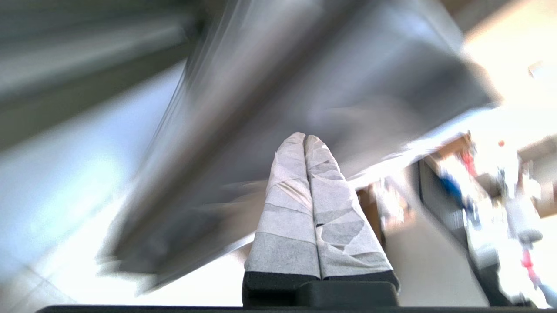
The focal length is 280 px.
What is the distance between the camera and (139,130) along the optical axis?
65.6cm

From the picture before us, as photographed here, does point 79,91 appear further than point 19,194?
Yes

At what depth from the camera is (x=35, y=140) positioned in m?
0.391

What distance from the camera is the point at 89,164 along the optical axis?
53.1cm

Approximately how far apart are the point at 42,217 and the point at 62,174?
0.380 ft

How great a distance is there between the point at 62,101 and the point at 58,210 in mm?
243

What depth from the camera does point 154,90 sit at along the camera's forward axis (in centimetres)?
58.6

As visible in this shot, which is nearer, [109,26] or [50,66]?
[50,66]

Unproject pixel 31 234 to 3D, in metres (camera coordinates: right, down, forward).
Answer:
(-0.442, 0.140, 0.519)

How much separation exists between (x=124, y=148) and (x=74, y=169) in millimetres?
166

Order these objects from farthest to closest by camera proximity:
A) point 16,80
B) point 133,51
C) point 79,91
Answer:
point 133,51
point 79,91
point 16,80

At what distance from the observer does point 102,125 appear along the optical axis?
1.550 feet

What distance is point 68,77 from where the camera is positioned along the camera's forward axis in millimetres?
456

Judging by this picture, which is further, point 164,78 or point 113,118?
point 164,78

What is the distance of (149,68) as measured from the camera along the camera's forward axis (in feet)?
1.916

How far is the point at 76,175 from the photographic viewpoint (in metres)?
0.513

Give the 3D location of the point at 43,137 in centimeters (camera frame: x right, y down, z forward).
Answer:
(-32.4, -2.8, 39.9)

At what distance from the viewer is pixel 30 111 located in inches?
15.84

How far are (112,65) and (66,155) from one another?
7.24 inches

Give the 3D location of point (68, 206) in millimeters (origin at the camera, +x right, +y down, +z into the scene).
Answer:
(-427, 100, 587)

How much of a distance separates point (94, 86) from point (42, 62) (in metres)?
0.078

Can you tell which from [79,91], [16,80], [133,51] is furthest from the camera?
[133,51]

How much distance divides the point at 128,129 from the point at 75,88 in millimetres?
146
